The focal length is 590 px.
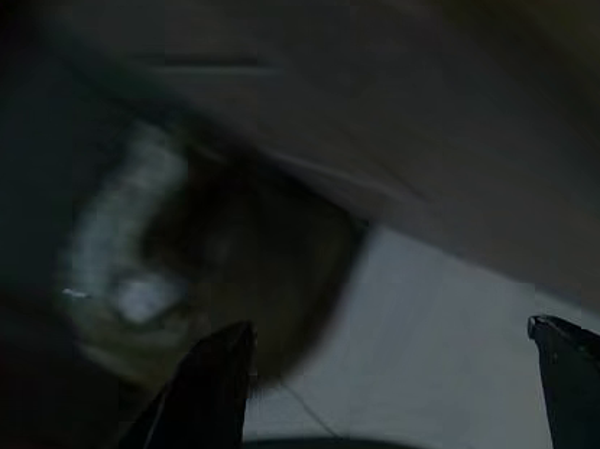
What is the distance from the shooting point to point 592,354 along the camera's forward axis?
0.088 metres

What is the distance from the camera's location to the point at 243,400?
4.17 inches

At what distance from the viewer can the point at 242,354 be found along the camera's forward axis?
106mm

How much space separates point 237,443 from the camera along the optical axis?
10.1 centimetres

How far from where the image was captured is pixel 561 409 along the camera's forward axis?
0.314ft

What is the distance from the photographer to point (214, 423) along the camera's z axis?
89 millimetres

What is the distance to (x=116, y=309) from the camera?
1.124 metres

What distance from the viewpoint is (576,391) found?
0.091m
